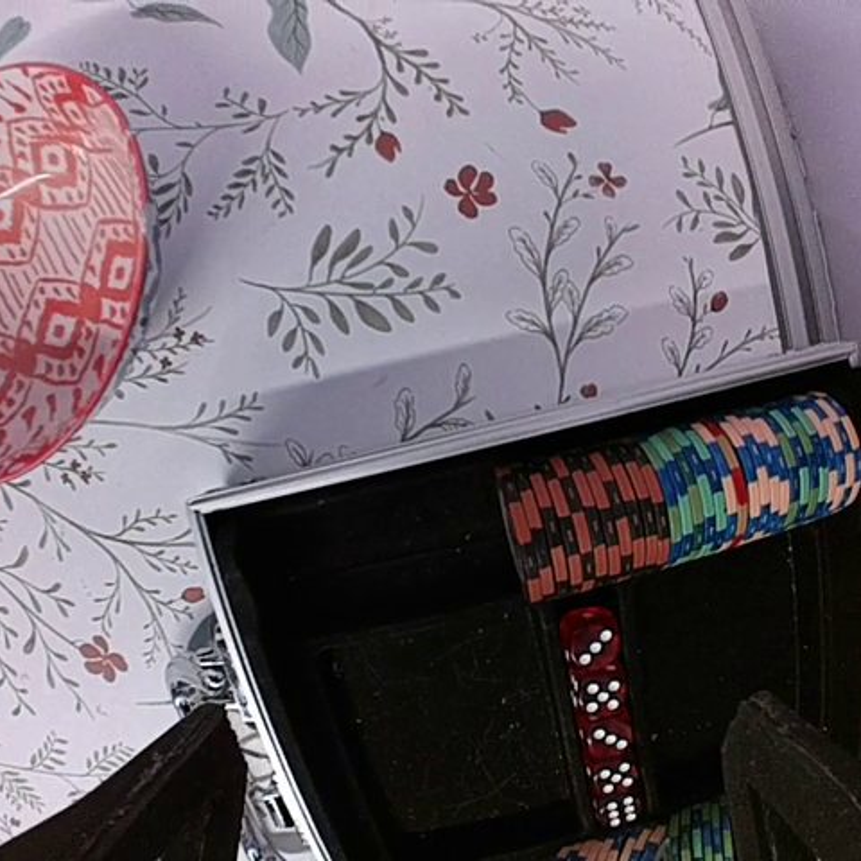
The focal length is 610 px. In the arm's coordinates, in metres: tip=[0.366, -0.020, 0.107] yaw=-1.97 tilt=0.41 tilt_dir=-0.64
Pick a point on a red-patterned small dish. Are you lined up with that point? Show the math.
Red-patterned small dish: at (26, 252)
Where the gripper would land: (453, 592)
Gap right in the image ≈ -0.142 m
Gap up in the image ≈ 0.113 m
Image right, in the arm's axes = (cos(yaw), sin(yaw)) = (cos(-1.97), sin(-1.97)) = (-0.389, -0.921)
Image up, in the arm's axes = (-sin(yaw), cos(yaw)) = (0.921, -0.389)
Move = gap right × image right + gap up × image up = -0.142 × (-0.389, -0.921) + 0.113 × (0.921, -0.389) = (0.159, 0.087) m
Goal = tip + move = (0.366, -0.020) + (0.159, 0.087) = (0.525, 0.067) m
Distance to move = √(0.159² + 0.087²) = 0.181 m
Lined up (within 0.02 m)? 0.181 ≥ 0.02, so no
